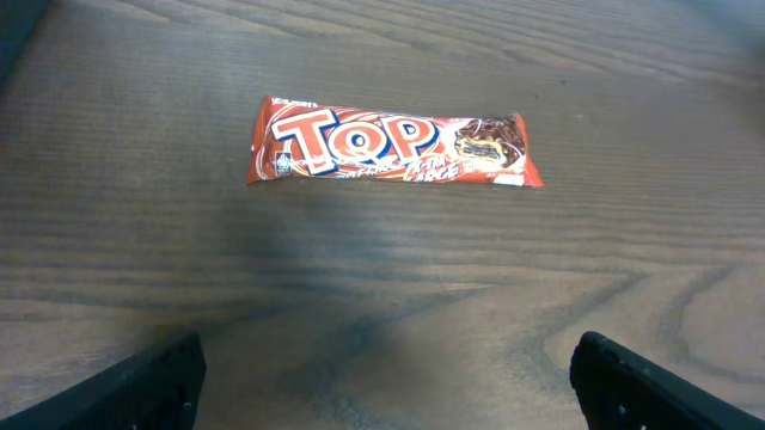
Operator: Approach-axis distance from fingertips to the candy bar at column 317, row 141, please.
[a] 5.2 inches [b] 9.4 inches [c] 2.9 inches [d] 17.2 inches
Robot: [a]
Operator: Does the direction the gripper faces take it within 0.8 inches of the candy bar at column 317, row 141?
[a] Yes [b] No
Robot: [b]
